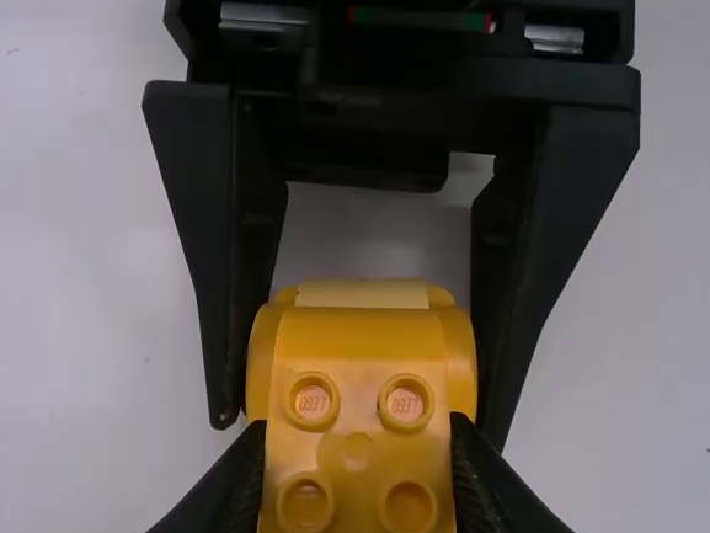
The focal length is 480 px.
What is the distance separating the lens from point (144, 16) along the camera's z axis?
0.208 metres

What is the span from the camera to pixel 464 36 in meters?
0.092

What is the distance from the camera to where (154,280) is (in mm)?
155

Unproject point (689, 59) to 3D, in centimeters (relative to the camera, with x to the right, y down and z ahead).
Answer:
(13.5, -8.3, 19.2)

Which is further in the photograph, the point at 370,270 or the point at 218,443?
the point at 370,270

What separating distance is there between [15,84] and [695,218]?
260 mm

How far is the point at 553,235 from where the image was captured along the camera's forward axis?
0.317ft

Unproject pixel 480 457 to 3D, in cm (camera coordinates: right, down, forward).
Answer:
(1.9, 2.9, 7.3)

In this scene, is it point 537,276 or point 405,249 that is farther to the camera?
point 405,249

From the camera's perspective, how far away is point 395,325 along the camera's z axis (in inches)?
3.65

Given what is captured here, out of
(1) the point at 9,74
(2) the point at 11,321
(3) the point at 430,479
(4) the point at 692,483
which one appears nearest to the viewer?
(3) the point at 430,479

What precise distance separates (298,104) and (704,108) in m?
0.166

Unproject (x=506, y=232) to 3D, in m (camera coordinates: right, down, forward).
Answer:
(0.035, -0.008, 0.110)

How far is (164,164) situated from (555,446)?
12.2 cm

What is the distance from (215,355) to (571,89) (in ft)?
0.299

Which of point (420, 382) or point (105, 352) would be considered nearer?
point (420, 382)

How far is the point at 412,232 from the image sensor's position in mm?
161

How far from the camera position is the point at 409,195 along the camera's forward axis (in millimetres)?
166

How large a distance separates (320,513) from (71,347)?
0.106 metres

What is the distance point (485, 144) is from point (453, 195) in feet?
0.164

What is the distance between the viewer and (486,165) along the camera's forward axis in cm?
17.1

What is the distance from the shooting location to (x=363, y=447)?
3.21 inches

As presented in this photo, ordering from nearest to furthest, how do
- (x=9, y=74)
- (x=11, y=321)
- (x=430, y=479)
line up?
(x=430, y=479) → (x=11, y=321) → (x=9, y=74)
